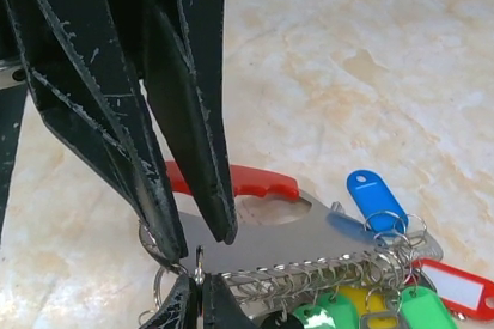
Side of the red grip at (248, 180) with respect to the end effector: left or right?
right
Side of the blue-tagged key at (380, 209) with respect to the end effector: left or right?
right
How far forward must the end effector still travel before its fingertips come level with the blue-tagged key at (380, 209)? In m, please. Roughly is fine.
around 0.09 m
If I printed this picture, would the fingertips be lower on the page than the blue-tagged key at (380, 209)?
yes
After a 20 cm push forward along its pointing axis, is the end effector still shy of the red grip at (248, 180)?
no
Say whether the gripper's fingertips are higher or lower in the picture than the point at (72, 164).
lower
